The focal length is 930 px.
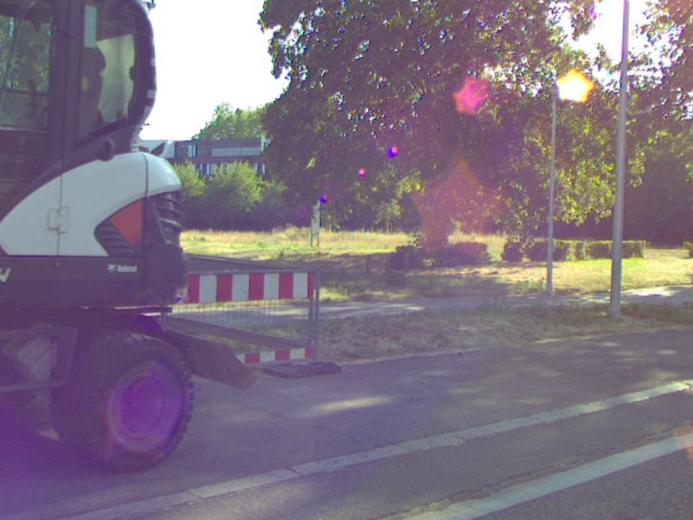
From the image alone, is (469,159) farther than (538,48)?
No

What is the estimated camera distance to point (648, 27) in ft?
100

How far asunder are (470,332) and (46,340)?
8.14m

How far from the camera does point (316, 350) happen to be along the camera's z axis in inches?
406

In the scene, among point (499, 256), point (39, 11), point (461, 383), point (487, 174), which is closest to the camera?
point (39, 11)

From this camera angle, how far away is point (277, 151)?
34054 millimetres

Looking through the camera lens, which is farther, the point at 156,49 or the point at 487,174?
the point at 487,174

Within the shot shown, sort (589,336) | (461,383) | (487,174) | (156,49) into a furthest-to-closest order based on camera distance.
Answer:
(487,174)
(589,336)
(461,383)
(156,49)

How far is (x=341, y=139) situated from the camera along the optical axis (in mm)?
31407

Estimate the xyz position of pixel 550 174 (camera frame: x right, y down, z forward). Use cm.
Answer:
(664, -274, 3152)

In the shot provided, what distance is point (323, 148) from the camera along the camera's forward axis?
32.6 meters

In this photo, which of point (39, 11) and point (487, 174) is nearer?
point (39, 11)

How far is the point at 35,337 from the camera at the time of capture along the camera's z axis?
211 inches

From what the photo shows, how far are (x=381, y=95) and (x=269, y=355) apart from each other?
2385 centimetres

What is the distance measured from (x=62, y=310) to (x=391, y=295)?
1258cm

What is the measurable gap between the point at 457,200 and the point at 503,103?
13.5ft

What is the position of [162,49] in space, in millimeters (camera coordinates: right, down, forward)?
(-1122, -1237, 5534)

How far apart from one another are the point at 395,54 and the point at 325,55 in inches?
98.3

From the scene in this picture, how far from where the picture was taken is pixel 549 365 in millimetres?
10649

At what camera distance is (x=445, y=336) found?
12.2 meters

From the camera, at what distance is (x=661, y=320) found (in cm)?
1649

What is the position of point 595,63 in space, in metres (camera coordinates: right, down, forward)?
(8.10, -6.24, 31.55)

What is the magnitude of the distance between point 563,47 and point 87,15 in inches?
1119
